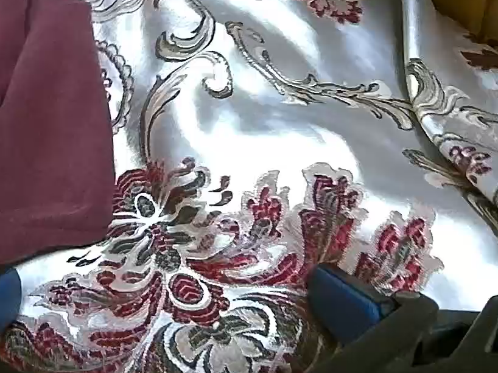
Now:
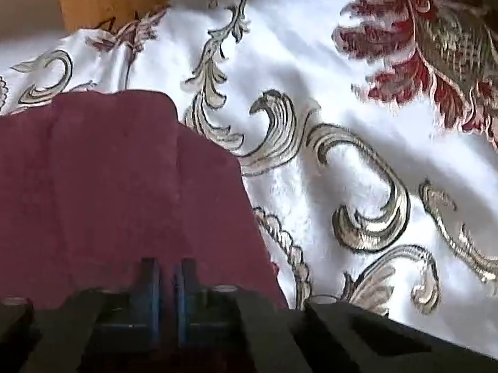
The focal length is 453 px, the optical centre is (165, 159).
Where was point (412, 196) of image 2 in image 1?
[218, 24]
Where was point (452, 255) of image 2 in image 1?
[247, 65]
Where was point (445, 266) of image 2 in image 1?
[238, 70]
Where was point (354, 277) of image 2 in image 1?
[163, 77]
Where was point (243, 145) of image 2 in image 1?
[102, 3]
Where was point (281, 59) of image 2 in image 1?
out of view
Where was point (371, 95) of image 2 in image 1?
out of view
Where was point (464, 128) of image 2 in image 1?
out of view
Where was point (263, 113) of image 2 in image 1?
out of view
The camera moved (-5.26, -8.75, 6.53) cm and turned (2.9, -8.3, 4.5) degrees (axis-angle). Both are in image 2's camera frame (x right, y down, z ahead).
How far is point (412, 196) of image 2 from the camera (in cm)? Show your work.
Match in image 1: (218, 24)
Lens distortion: too large to triangulate
Depth by eye ≈ 19.3 cm
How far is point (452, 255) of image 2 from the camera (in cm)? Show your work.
Match in image 1: (247, 65)
Lens distortion: too large to triangulate
Depth by eye ≈ 17.2 cm
